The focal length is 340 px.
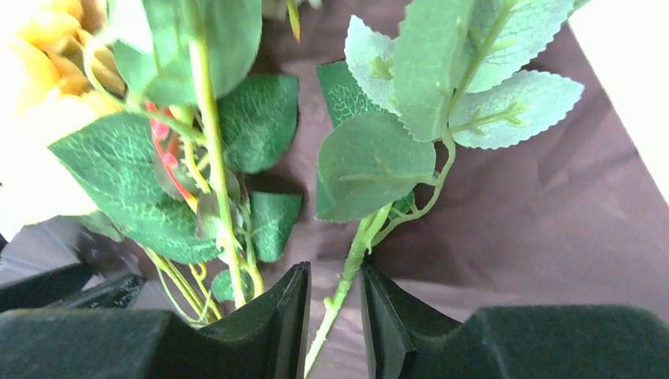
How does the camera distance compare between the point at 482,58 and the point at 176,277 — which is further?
the point at 176,277

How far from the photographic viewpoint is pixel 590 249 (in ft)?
0.355

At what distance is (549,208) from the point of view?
10.7 centimetres

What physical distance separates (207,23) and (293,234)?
0.295 ft

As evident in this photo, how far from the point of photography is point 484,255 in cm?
12.4

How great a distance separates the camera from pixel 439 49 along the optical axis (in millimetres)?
84

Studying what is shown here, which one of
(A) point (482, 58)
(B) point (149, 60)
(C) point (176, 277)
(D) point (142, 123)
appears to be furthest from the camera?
(C) point (176, 277)

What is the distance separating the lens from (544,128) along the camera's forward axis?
9.4cm

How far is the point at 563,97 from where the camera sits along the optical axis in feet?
0.293

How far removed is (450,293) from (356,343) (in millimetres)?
63

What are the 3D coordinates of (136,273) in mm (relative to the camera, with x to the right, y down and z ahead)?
(-139, 55, 232)

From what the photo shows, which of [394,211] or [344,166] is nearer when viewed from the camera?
[344,166]

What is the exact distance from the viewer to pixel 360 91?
0.367 ft

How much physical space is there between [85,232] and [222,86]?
0.190m

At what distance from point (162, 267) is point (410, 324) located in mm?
177

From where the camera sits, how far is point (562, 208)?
0.106 m

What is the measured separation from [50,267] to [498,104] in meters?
0.364

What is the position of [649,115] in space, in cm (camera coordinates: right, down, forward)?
(8.0, -2.0, 8.8)

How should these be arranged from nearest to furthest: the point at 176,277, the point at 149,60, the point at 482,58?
the point at 482,58 < the point at 149,60 < the point at 176,277

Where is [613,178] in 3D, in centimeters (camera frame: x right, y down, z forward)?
(7.8, -0.4, 9.7)

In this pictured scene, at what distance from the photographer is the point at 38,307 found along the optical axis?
0.789 ft

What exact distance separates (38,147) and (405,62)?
0.474 feet
